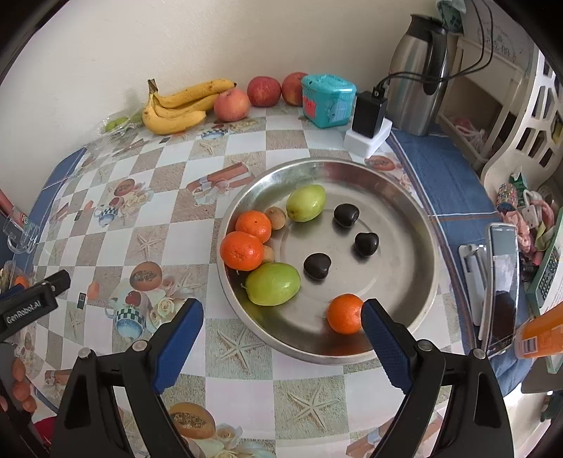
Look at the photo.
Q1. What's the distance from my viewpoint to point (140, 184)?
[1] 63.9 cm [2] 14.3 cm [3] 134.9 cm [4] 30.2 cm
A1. 4

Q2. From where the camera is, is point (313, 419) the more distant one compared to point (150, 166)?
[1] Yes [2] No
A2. 2

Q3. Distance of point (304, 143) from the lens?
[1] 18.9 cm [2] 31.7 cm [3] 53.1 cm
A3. 2

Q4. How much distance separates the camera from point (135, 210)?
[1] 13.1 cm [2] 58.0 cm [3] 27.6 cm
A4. 3

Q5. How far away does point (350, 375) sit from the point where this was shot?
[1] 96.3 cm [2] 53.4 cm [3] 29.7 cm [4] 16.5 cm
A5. 4

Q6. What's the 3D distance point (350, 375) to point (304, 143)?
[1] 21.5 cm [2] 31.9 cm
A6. 2

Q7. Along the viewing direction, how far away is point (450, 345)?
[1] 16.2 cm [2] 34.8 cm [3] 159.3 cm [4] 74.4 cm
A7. 1

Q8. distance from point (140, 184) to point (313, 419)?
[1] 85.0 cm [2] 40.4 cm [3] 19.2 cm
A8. 2

